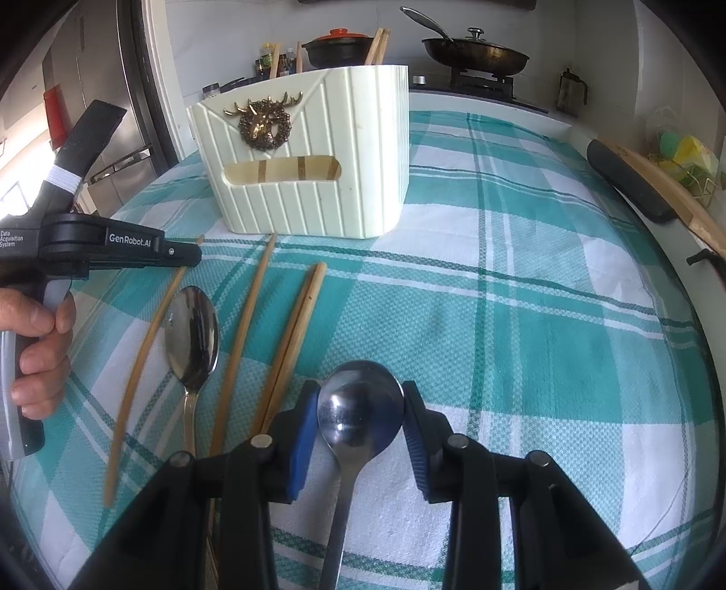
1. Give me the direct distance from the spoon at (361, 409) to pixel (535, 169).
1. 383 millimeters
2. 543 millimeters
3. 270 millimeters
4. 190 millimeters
1
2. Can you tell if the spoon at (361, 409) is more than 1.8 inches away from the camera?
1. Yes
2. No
1
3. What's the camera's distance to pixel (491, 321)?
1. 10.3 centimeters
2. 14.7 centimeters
2
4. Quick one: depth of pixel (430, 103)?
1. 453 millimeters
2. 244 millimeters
1
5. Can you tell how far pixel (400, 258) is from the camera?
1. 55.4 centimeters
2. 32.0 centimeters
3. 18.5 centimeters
3
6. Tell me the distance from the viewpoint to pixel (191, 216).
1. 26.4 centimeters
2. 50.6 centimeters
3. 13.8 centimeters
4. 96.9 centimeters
1
